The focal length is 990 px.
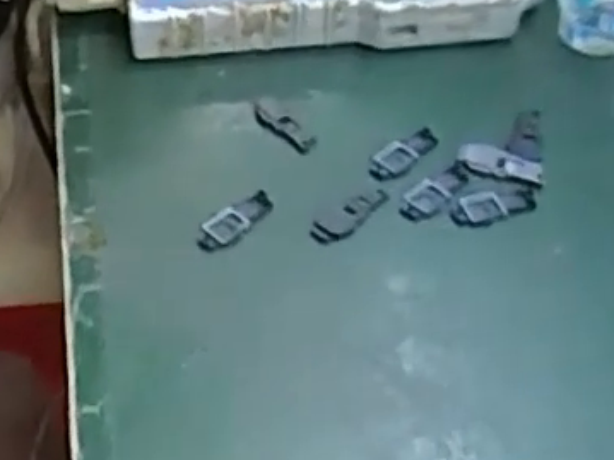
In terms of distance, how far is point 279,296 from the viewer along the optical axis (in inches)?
16.32

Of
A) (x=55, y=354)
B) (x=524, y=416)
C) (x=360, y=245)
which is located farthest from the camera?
(x=55, y=354)

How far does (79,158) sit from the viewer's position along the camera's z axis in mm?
456

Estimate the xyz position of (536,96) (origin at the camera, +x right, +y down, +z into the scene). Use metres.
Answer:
(0.113, -0.066, 0.499)

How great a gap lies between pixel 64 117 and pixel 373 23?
16.4 cm

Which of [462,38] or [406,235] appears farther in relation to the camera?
[462,38]

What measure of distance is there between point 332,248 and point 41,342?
408 mm

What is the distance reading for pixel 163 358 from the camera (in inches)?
15.23

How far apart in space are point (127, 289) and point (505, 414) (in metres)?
0.159

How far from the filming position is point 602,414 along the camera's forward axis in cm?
37.9

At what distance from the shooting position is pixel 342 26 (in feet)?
1.673

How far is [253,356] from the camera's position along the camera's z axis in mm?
394

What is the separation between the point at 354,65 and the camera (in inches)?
20.20

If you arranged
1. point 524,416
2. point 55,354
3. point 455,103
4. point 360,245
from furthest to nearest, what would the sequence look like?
point 55,354
point 455,103
point 360,245
point 524,416

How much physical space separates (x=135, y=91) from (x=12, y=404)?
74.5 cm

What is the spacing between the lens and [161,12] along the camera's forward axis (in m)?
0.488

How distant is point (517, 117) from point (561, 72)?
2.12 inches

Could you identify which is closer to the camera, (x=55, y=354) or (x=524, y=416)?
(x=524, y=416)

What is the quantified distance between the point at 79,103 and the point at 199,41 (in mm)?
69

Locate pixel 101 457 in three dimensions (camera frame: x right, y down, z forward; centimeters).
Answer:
(-7.5, 8.3, 35.8)

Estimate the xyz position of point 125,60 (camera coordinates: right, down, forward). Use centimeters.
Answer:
(-9.3, -8.7, 50.2)

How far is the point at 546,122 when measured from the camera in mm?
488

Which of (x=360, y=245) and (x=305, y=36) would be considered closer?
(x=360, y=245)
